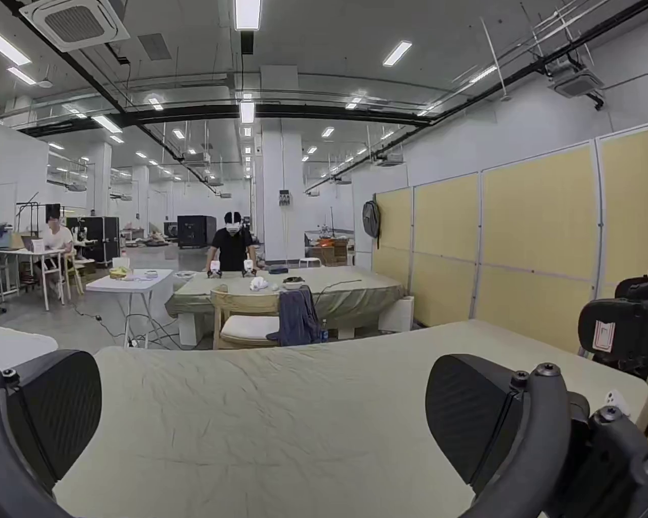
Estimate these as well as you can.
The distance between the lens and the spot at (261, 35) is 16.3 feet.
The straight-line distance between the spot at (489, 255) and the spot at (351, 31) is 19.2 feet.
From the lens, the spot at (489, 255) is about 6.3 feet away.
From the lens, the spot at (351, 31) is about 16.6 feet away.
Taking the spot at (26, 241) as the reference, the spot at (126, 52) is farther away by 7.0 feet.
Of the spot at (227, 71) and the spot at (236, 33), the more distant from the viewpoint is the spot at (227, 71).
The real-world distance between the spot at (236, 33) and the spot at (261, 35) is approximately 2.0 feet.
